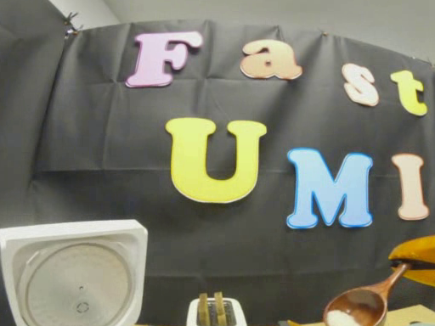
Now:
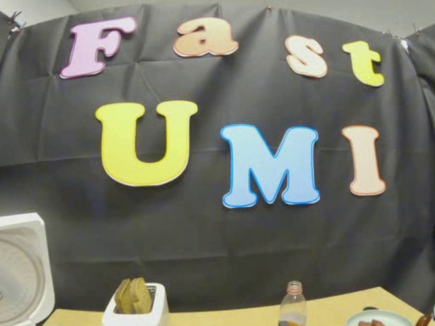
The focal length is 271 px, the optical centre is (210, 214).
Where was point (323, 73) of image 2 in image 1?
[375, 102]
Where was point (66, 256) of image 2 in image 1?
hidden
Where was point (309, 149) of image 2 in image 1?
[364, 175]
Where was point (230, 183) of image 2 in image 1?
[294, 205]
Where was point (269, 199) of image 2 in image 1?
[328, 222]
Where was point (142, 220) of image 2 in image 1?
[205, 235]
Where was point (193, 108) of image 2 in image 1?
[262, 129]
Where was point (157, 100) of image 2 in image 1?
[227, 118]
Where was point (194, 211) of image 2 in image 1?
[259, 230]
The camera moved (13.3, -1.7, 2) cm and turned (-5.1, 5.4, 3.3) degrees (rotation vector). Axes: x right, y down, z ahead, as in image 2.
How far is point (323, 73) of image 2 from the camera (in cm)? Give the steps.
Same point in image 1: (375, 102)
Lens distortion: too large to triangulate
Estimated depth ≈ 86.7 cm
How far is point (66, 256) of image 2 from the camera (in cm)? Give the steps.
Same point in image 1: hidden, so can't triangulate
Estimated depth ≈ 87.3 cm
